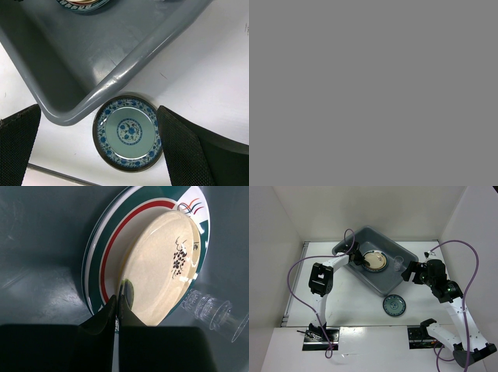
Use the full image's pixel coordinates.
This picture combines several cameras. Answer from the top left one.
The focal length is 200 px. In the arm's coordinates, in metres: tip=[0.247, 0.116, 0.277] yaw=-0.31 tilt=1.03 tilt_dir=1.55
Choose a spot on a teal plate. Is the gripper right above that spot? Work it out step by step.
Teal plate: at (129, 133)
Spot straight below the gripper: (160, 105)
Error right in the picture ≈ -0.061 m
Error up in the picture ≈ -0.057 m
Picture right, in the arm's axes = (cos(yaw), sin(yaw)) = (cos(-0.31), sin(-0.31)) = (0.952, -0.305)
Picture up, in the arm's axes = (-sin(yaw), cos(yaw)) = (0.305, 0.952)
Move = error right * picture right + error up * picture up = -0.061 * (0.952, -0.305) + (-0.057) * (0.305, 0.952) = (-0.075, -0.036) m
New position = tip + move = (0.247, 0.116) + (-0.075, -0.036) = (0.172, 0.080) m
Length of the move = sqrt((-0.075)^2 + (-0.036)^2) = 0.083 m
Lined up (within 0.02 m)? 0.083 >= 0.02, so no
